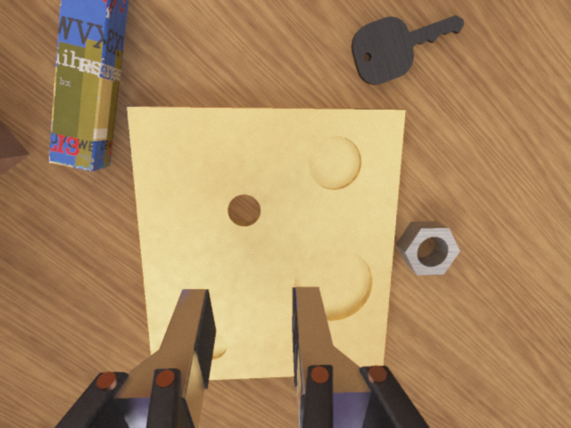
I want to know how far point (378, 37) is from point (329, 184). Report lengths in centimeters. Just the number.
7
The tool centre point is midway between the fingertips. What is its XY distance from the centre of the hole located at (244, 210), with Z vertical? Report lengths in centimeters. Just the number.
2
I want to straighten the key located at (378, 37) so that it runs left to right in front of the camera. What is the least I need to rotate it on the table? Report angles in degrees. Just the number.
19
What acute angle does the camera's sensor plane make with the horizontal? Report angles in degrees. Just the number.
15
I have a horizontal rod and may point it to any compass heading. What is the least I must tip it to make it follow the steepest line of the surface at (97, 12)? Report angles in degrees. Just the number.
0
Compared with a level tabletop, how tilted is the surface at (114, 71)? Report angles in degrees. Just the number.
90
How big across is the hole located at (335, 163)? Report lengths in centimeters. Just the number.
3
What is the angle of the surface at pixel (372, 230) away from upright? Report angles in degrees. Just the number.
90
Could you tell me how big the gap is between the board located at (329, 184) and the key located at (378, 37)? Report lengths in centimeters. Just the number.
1
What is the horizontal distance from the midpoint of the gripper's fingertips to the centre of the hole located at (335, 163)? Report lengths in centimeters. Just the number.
6
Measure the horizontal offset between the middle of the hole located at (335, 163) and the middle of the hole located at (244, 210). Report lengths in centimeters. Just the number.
5
